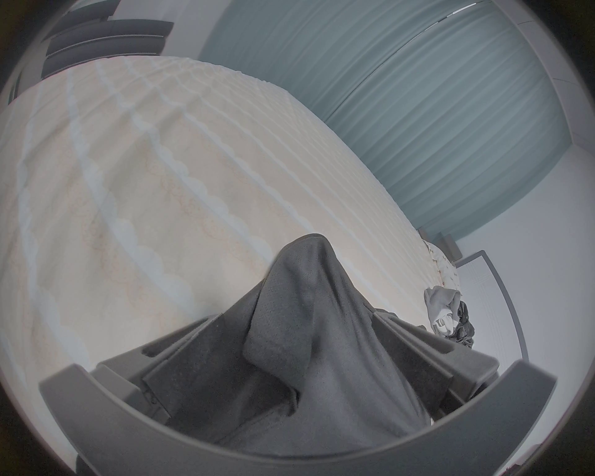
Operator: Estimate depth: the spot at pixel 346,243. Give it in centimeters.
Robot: 25.6cm
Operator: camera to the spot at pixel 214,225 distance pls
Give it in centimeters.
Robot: 13.0cm
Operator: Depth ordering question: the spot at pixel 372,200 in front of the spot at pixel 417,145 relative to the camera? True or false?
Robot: true
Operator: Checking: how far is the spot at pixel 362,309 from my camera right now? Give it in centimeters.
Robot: 15.9cm
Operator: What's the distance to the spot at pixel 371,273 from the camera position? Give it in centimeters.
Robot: 26.2cm
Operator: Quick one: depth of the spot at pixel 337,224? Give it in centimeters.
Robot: 26.7cm
